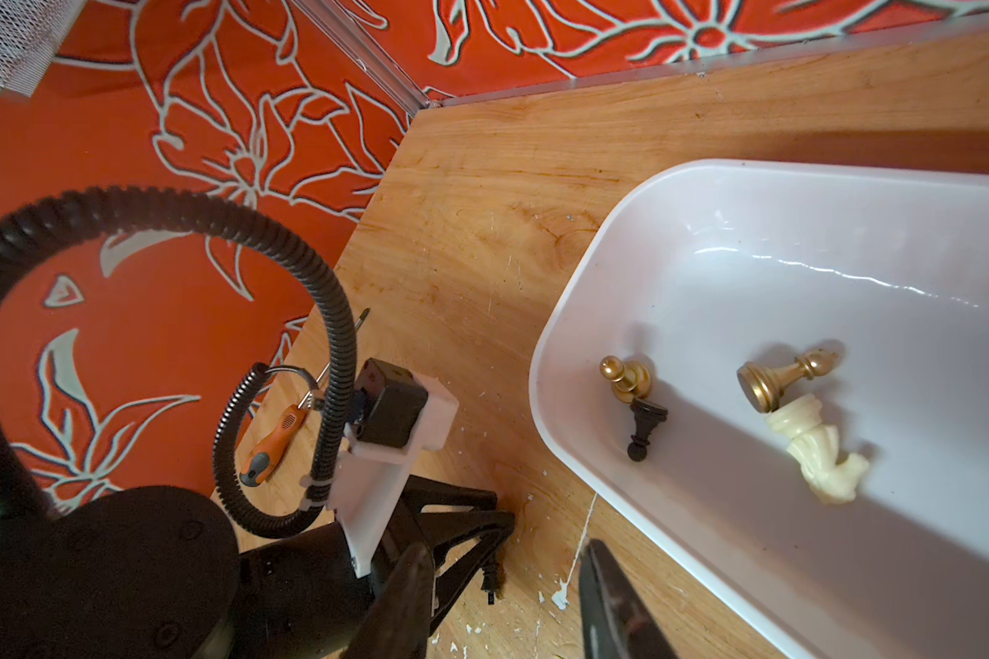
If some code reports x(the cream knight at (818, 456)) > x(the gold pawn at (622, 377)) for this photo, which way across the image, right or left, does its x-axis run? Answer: right
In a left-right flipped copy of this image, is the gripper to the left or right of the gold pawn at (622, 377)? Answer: right
